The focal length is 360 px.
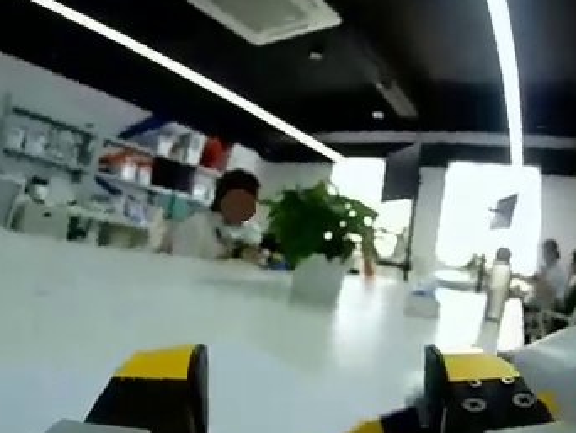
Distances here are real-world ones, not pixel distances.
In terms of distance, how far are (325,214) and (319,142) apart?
5278mm

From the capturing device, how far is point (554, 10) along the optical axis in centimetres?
182.5

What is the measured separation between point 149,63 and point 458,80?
12.948 feet

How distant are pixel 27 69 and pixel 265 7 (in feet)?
12.598

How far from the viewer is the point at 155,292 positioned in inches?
26.74

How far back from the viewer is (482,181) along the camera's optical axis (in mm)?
5261

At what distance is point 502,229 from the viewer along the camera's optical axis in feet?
9.126

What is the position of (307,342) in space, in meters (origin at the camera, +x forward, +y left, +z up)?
(0.544, -0.029, -0.201)

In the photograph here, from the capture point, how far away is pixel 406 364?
0.483 meters

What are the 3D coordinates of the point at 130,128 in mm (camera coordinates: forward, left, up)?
(5291, 2582, 1388)

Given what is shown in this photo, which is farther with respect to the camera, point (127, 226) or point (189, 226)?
point (127, 226)

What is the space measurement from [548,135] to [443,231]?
234.2cm

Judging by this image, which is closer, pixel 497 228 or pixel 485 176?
pixel 497 228

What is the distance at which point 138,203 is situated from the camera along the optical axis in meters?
5.339

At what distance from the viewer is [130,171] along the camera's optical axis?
5142 mm

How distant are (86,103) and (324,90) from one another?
3.562 meters

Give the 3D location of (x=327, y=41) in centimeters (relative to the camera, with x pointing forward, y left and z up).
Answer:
(314.4, -36.6, 169.0)

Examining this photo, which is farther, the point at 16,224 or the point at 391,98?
the point at 391,98

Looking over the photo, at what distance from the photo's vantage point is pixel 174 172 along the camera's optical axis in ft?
12.752

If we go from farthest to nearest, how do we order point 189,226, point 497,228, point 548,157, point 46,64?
point 548,157
point 46,64
point 497,228
point 189,226

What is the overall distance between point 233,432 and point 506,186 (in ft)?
19.721

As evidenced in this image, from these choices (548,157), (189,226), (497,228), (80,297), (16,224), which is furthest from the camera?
(548,157)

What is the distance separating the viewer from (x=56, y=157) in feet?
14.138
